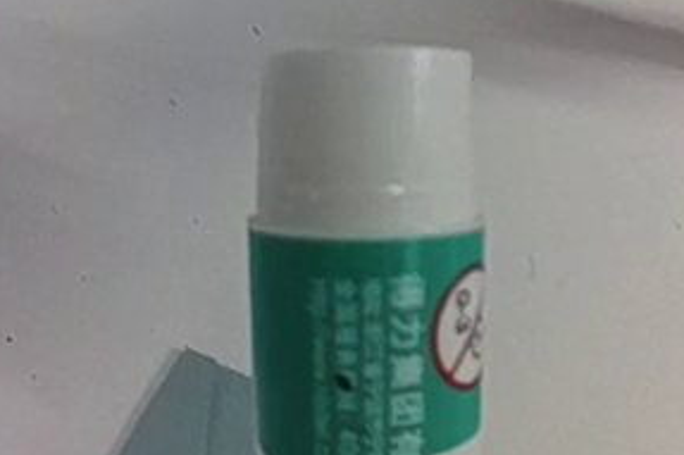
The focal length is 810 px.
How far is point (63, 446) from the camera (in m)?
0.325
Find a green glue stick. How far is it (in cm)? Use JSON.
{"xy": [363, 229], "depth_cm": 5.9}
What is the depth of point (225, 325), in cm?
38.0
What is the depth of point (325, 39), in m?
0.549
